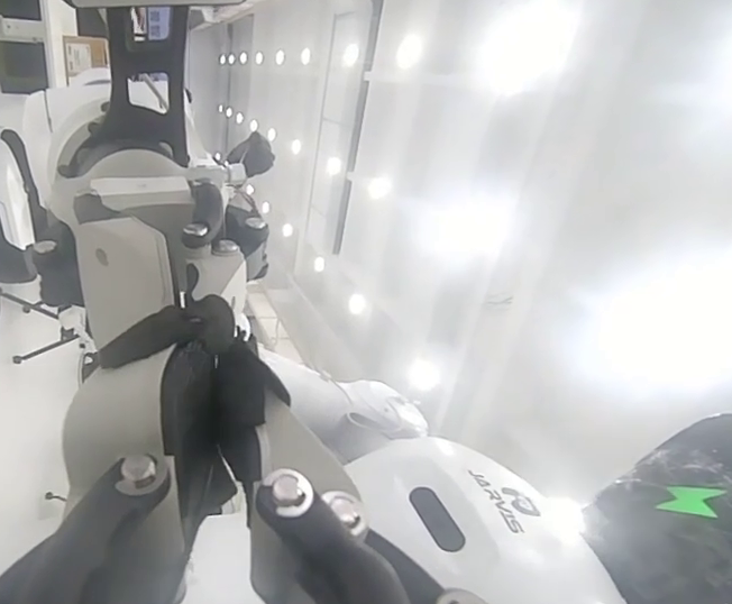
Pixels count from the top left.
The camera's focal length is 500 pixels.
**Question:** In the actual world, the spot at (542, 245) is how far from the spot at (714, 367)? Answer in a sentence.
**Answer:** I get 1.22 m.

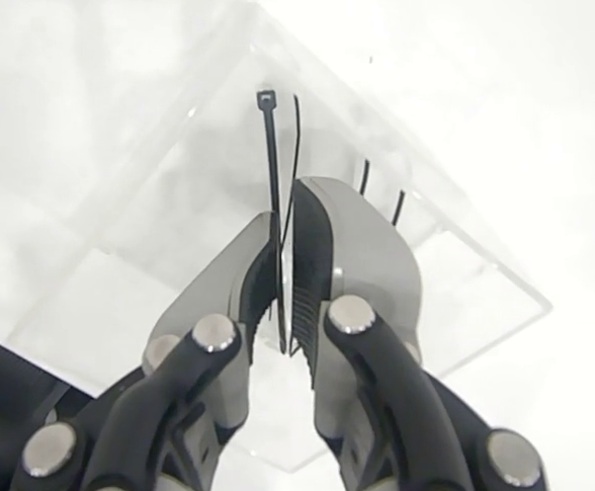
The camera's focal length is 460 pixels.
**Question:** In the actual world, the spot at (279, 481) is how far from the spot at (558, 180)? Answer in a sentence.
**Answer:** I get 0.19 m.

